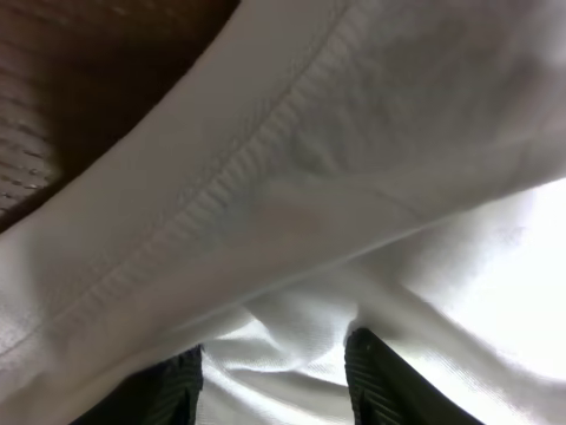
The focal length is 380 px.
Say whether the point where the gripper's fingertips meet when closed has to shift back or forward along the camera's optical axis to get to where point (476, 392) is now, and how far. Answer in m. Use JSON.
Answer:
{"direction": "forward", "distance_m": 0.024}

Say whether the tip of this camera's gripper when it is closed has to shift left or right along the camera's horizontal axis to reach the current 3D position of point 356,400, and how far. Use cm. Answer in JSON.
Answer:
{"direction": "right", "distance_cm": 2.0}

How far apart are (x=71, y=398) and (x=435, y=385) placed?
10.1 cm

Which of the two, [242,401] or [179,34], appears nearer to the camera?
[179,34]

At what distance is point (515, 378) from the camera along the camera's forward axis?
12.2 cm

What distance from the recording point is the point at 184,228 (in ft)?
0.28

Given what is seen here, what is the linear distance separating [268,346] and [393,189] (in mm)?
51

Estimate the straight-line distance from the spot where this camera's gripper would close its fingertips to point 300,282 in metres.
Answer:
0.02

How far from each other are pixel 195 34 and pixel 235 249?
0.149 feet

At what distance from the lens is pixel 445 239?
0.322 feet

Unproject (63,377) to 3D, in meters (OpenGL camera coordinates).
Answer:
(-0.054, -0.040, -0.091)

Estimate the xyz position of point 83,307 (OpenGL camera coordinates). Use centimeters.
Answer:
(-4.6, -2.2, -8.6)

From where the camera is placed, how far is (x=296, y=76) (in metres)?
0.08

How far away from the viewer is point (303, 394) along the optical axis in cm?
11.0

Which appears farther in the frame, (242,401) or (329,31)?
(242,401)

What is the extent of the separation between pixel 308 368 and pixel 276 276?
3.3cm

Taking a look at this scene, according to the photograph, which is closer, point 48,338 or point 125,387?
point 125,387

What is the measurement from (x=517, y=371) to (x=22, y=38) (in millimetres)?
152

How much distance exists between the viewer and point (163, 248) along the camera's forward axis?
0.276 ft

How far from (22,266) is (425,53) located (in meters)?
0.10

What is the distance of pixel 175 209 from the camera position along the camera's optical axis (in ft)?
0.27

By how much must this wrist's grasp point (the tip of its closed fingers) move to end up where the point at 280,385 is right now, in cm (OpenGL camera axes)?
(0.3, -1.5, -1.2)

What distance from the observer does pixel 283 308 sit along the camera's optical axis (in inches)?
3.81

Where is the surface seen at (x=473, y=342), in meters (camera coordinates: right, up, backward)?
(0.055, -0.038, -0.112)

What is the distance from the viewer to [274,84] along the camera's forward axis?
0.08 m
